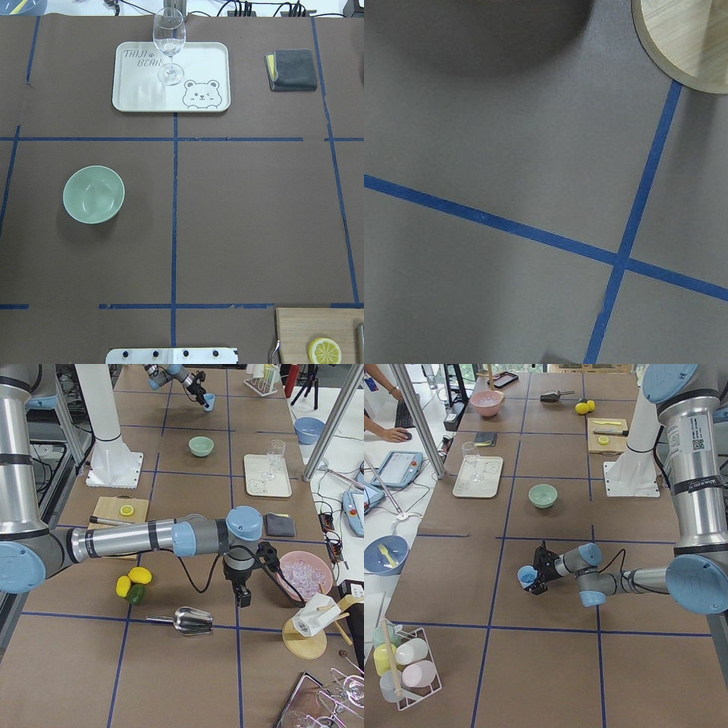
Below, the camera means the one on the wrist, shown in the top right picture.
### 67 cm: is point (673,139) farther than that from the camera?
Nope.

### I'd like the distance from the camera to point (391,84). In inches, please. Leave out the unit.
15.0

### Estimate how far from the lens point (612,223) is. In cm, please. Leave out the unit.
37.5

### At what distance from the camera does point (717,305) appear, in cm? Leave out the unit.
37.1

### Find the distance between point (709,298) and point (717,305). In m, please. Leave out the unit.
0.009

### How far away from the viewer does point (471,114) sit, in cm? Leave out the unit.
38.0

